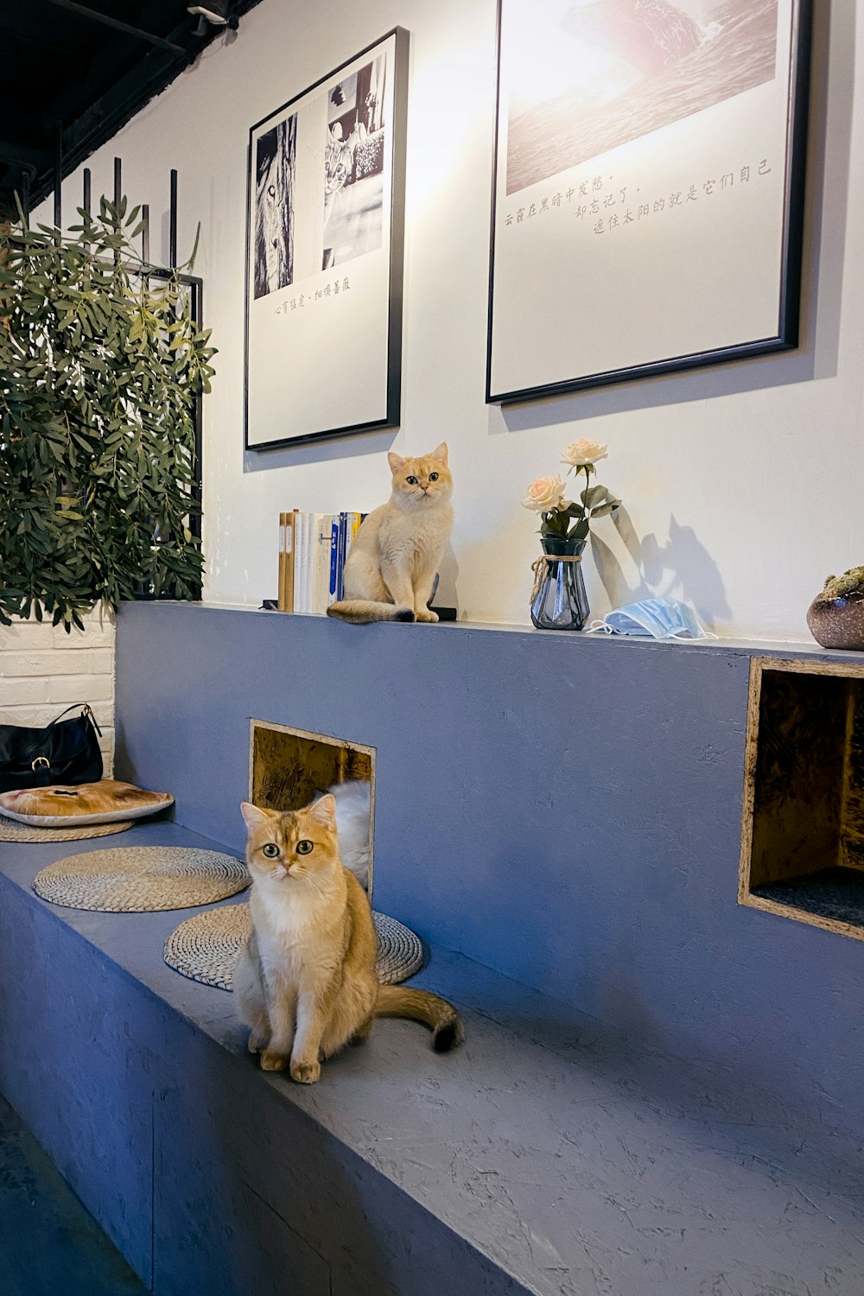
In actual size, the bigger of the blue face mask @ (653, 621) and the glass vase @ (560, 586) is the blue face mask.
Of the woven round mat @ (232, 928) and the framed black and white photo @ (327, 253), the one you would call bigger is the framed black and white photo.
